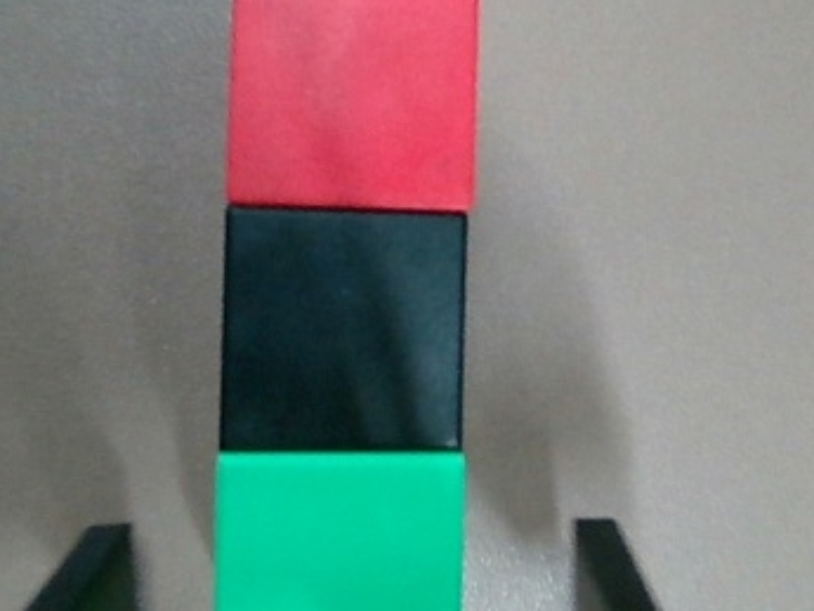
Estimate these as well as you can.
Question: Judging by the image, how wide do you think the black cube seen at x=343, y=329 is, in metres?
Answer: roughly 0.03 m

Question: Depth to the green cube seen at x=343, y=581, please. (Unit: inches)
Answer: roughly 5 in

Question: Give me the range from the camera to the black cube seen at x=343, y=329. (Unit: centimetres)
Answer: roughly 12 cm

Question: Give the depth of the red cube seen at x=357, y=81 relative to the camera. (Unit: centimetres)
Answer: roughly 12 cm

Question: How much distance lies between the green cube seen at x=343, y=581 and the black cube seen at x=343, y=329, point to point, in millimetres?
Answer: roughly 33 mm

